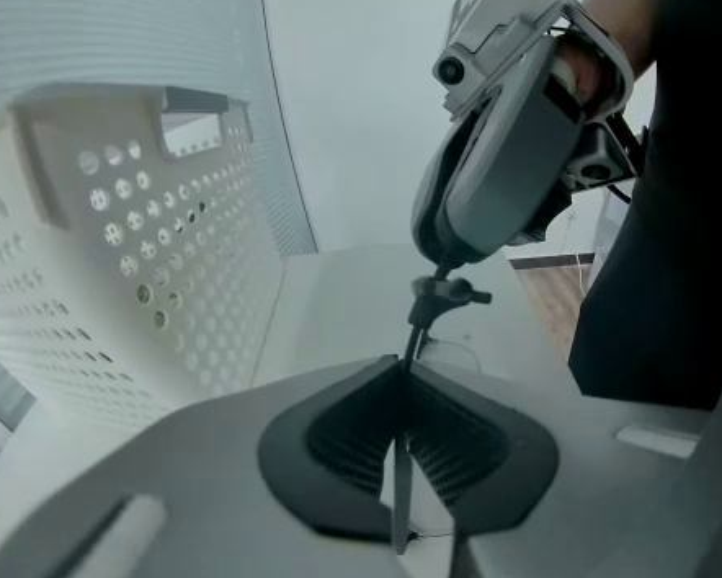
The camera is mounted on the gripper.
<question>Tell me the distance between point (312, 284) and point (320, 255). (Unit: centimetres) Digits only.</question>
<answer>7.1</answer>
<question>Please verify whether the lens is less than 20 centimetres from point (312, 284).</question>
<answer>No.</answer>
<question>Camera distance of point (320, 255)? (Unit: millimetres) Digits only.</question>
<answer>363</answer>
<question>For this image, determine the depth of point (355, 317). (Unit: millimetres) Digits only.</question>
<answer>249</answer>
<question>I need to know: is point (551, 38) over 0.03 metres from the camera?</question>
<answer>Yes.</answer>
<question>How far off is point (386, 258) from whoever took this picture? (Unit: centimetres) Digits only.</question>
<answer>32.1</answer>
